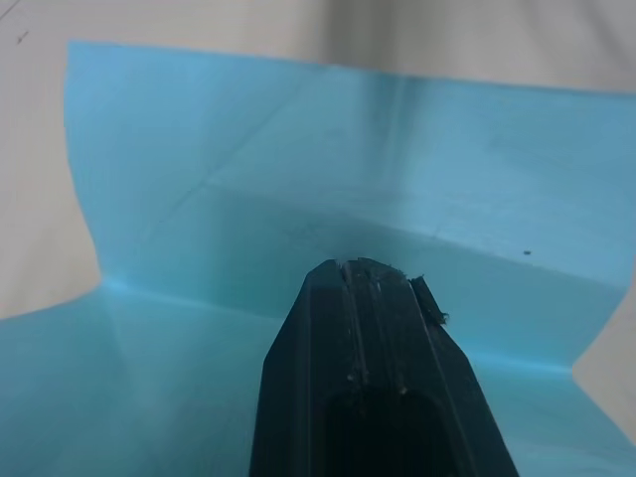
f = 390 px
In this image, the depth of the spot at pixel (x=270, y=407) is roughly 5.8 centimeters.
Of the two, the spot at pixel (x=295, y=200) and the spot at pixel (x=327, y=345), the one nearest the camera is the spot at pixel (x=327, y=345).
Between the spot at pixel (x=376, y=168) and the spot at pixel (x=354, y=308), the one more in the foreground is the spot at pixel (x=354, y=308).
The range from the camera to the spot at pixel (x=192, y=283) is 10.5 centimeters.
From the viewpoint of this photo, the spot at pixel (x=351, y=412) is 5.5 centimeters away.
